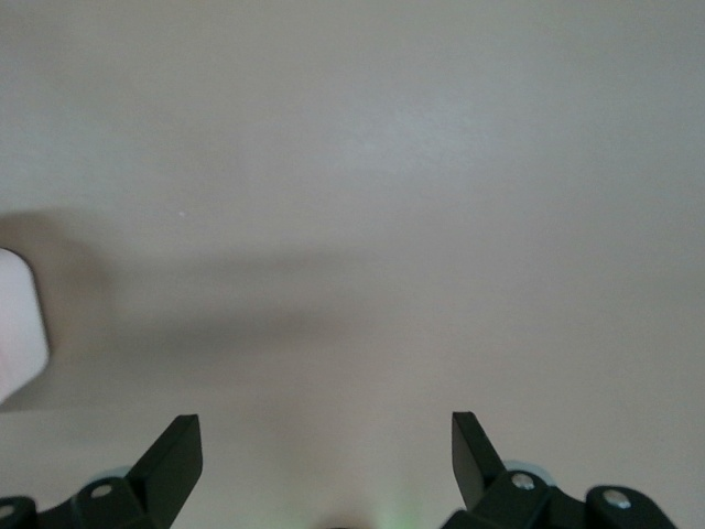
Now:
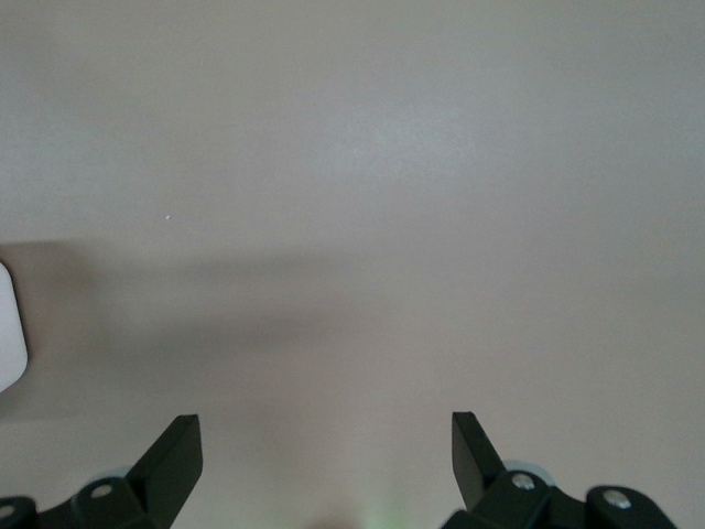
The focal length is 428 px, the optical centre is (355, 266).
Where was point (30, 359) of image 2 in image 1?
[51, 352]
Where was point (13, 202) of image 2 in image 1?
[34, 200]
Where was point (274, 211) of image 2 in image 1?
[286, 207]
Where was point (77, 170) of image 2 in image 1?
[94, 168]
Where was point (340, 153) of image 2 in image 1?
[352, 149]
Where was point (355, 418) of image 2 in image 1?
[367, 414]
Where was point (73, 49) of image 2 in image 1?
[89, 49]
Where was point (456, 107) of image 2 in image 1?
[469, 101]
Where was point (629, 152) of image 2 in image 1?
[648, 145]
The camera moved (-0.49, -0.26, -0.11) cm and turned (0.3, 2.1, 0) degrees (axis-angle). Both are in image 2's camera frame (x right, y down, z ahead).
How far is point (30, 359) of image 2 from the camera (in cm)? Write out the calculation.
Match in image 1: (51, 352)
Lens distortion: small
Corrected for the turn = (51, 352) rotated by (-0.3, -2.1, 0) degrees = (26, 357)
Disparity in x = 26 - 30 = -4 px, too small to triangulate
Depth ≈ 61.2 cm
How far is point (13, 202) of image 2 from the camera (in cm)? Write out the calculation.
Match in image 1: (34, 200)
Lens distortion: small
Corrected for the turn = (34, 200) rotated by (-0.3, -2.1, 0) degrees = (9, 200)
Disparity in x = 9 - 13 = -4 px, too small to triangulate
Depth ≈ 57.2 cm
